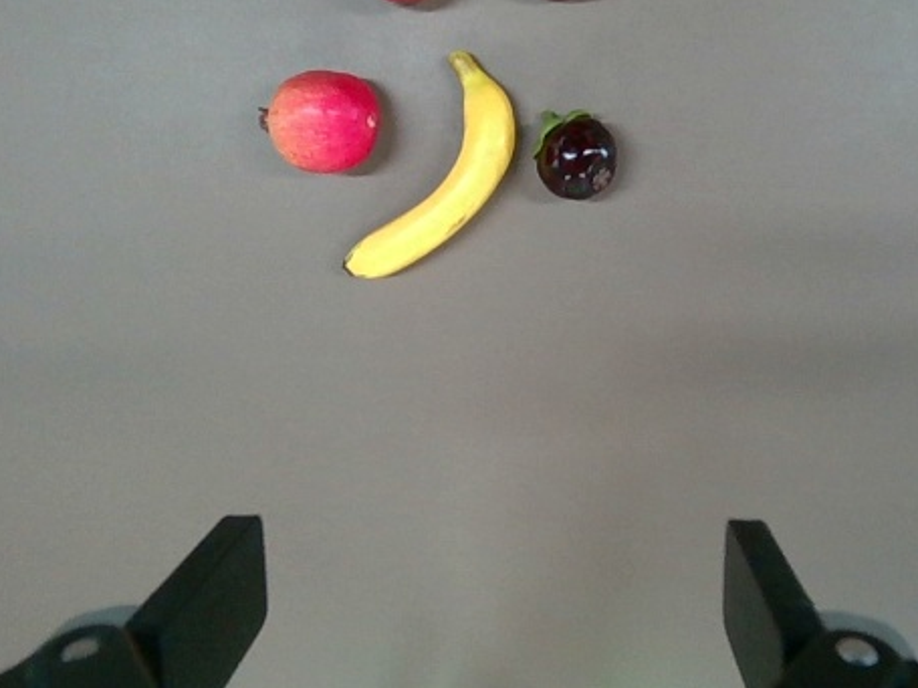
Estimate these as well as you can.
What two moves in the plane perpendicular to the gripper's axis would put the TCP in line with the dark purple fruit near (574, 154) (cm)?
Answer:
Right 3.2cm, up 10.6cm
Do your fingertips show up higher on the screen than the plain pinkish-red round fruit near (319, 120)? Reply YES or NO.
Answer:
NO
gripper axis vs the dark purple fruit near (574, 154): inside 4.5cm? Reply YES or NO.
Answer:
NO
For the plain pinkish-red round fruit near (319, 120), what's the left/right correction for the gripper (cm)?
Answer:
Left 14.7cm
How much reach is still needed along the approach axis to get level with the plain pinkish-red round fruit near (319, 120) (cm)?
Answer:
About 39.7cm
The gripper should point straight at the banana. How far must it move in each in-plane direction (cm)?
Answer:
Left 9.6cm, up 4.2cm
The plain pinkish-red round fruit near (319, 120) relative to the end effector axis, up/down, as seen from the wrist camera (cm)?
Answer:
Up 13.0cm
